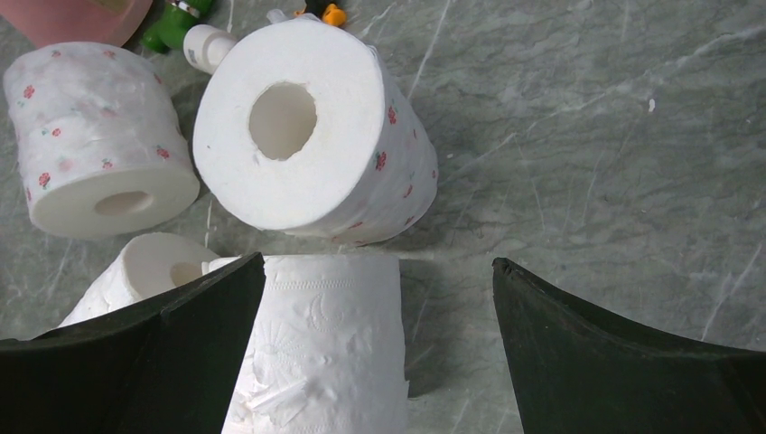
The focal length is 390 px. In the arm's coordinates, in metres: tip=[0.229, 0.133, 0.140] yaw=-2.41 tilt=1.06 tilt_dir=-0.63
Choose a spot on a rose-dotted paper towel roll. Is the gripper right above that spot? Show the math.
Rose-dotted paper towel roll: at (110, 181)
Going straight down, the gripper lands at: (448, 269)
Offset right in the image ≈ -0.218 m
Offset up in the image ≈ 0.060 m
Image right, in the arm's axes = (cos(yaw), sin(yaw)) = (cos(-2.41), sin(-2.41)) = (-0.744, -0.668)
Image up, in the arm's axes = (-sin(yaw), cos(yaw)) = (0.668, -0.744)
Move = offset right × image right + offset up × image up = -0.218 × (-0.744, -0.668) + 0.060 × (0.668, -0.744) = (0.202, 0.101) m
Target = tip + move = (0.229, 0.133) + (0.202, 0.101) = (0.431, 0.234) m
Distance to move = √(0.202² + 0.101²) = 0.226 m
Lined up (within 0.02 m)? 0.226 ≥ 0.02, so no
